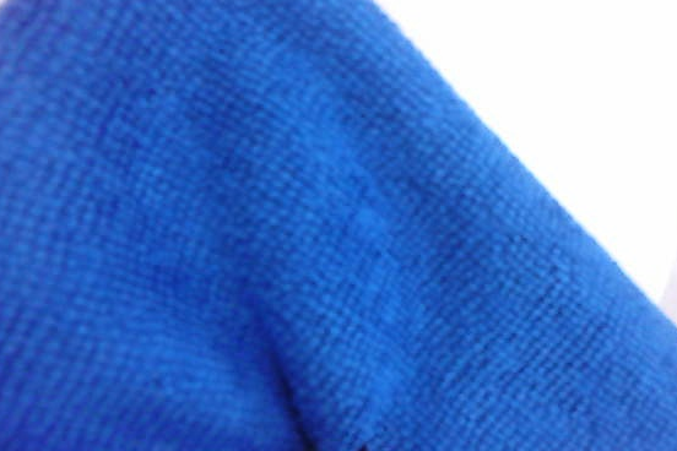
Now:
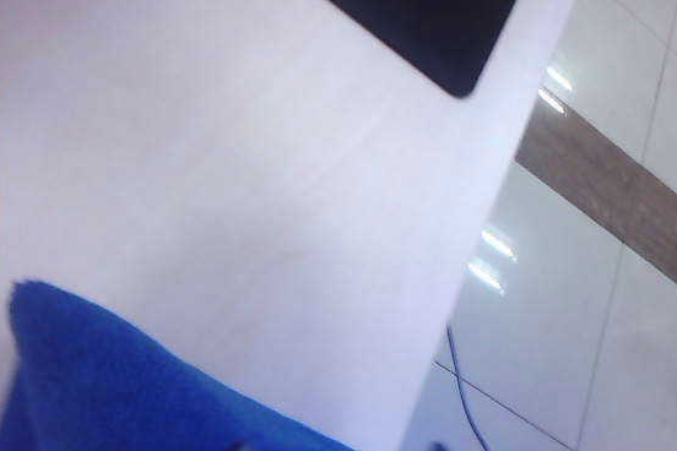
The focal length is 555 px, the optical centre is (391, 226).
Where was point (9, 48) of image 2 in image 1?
out of view
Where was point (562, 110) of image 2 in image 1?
hidden
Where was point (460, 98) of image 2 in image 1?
out of view
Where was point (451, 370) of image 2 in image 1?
hidden
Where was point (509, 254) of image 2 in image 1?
hidden
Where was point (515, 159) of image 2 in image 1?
hidden
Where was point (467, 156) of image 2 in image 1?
out of view
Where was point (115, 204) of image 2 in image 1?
out of view
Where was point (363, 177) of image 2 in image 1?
out of view
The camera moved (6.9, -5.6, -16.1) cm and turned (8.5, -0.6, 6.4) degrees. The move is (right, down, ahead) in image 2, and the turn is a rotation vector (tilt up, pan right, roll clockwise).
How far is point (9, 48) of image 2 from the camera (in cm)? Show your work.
Same point in image 1: out of view, so can't triangulate
Estimated depth: about 27.1 cm
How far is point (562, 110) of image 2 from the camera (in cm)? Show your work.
Same point in image 1: hidden, so can't triangulate
Estimated depth: about 175.6 cm
